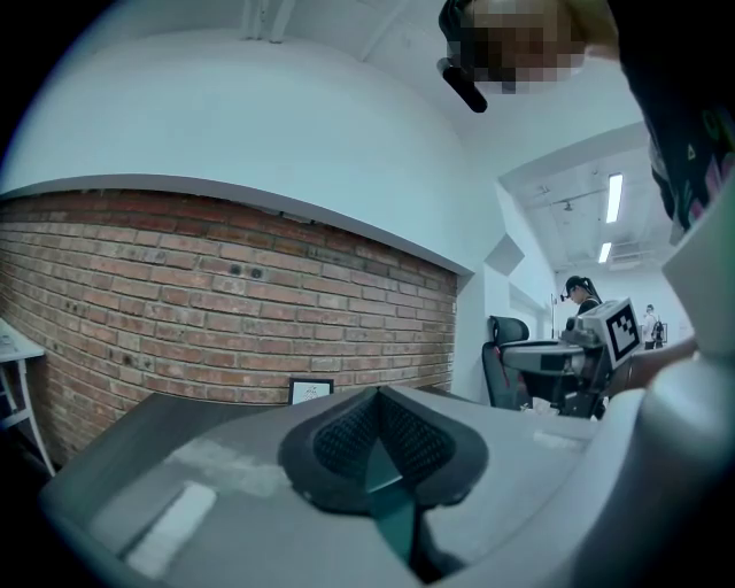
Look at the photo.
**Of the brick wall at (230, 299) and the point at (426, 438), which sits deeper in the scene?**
The brick wall at (230, 299)

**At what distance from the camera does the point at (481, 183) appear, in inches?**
35.6 in

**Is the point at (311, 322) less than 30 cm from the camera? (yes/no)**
No

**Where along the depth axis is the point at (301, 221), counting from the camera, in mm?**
590 mm

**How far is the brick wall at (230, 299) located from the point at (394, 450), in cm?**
59.9 cm

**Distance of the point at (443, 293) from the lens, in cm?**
96.3 cm

